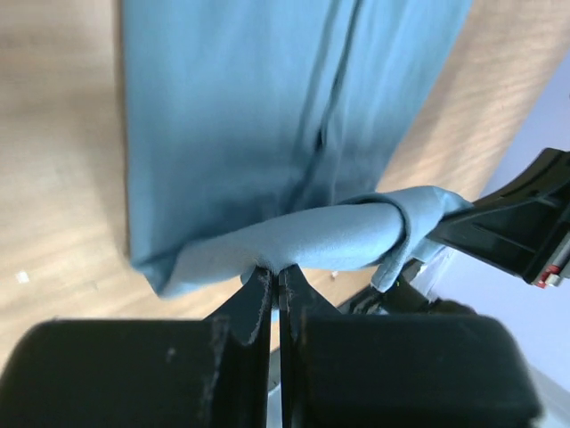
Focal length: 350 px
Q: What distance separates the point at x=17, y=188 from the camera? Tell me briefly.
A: It's roughly 13.9 centimeters from the lens.
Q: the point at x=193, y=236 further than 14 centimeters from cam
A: Yep.
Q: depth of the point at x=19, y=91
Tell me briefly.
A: It's roughly 12.1 centimeters from the lens.
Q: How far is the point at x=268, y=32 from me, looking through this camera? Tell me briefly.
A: Its depth is about 17.1 centimeters.
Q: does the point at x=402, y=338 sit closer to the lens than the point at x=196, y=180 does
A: Yep.
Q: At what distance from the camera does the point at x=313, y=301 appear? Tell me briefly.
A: It's 9.1 centimeters away.
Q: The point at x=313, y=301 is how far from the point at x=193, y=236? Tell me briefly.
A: ~13.5 centimeters
